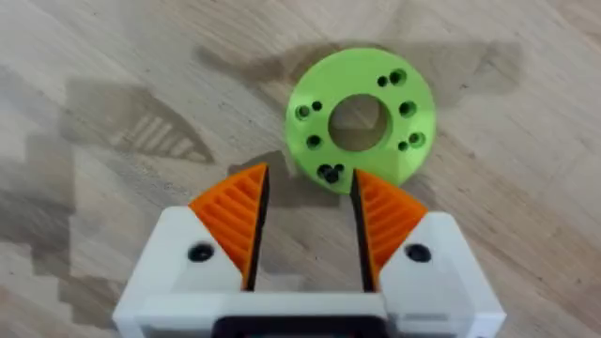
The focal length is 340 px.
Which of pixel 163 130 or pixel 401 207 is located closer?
pixel 401 207

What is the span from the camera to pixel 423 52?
21.2 centimetres

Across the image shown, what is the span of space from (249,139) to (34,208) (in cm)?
16.8

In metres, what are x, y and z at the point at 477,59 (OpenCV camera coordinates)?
(0.107, -0.065, 0.212)

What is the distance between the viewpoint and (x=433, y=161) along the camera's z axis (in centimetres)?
22.8

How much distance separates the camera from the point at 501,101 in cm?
21.8

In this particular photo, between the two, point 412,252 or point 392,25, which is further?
point 392,25

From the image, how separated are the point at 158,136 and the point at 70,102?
2.42 inches

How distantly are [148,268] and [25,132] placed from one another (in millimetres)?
195

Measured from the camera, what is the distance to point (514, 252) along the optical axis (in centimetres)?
24.2

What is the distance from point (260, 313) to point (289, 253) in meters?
0.156

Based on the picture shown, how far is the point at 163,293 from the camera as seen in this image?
103 mm

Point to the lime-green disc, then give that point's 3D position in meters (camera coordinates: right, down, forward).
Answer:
(362, 116), at (0.037, -0.031, 0.223)

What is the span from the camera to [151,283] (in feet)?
0.350

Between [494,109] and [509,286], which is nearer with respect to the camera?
[494,109]

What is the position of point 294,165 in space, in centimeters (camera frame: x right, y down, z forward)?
(-0.7, 0.1, 23.3)

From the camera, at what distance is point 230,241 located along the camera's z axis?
0.127m

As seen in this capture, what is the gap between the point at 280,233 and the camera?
24.5 cm
